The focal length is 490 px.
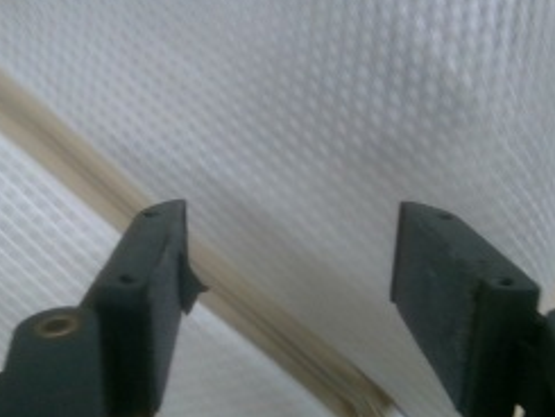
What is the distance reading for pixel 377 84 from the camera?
142 millimetres

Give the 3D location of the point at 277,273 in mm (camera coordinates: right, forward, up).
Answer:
(0, 146, -19)

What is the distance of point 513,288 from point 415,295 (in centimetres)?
2.3

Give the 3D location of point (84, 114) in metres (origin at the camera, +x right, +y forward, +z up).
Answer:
(-0.067, 0.167, 0.033)

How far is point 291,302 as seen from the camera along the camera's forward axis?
146mm

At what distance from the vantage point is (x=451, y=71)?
0.455ft

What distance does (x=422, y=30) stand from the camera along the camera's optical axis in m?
0.14

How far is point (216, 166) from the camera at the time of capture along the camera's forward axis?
0.517 ft

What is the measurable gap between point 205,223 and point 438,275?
8.7 cm

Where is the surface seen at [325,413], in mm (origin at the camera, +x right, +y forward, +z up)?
(14, 153, -63)

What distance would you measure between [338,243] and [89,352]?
0.280ft

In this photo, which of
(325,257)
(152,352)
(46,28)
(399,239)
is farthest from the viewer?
(46,28)

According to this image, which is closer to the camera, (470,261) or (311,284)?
(470,261)

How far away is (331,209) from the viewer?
0.14 m

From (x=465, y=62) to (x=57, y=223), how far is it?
5.21 inches

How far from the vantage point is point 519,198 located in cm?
14.3

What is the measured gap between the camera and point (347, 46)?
142 mm

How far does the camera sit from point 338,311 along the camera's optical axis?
140 millimetres

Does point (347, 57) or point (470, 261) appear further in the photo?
point (347, 57)

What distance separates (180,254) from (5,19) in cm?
13.7

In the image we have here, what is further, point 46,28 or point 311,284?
point 46,28

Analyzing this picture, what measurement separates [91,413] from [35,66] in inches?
6.14

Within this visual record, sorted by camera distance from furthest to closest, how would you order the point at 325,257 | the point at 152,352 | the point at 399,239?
the point at 325,257
the point at 399,239
the point at 152,352
